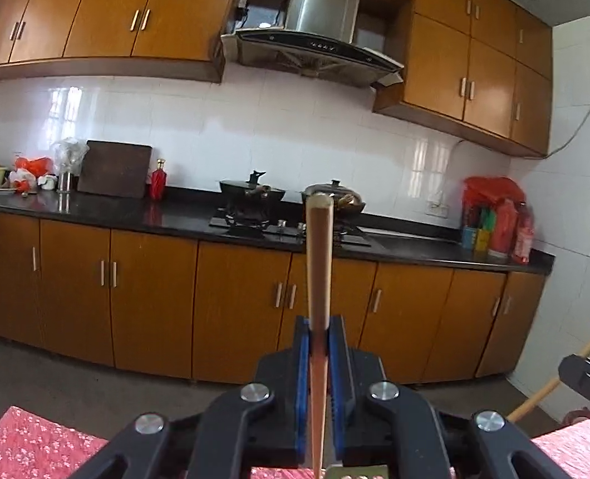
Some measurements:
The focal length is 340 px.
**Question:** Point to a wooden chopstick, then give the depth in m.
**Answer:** (319, 269), 0.09 m

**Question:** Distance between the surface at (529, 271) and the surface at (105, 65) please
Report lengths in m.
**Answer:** Approximately 2.57 m

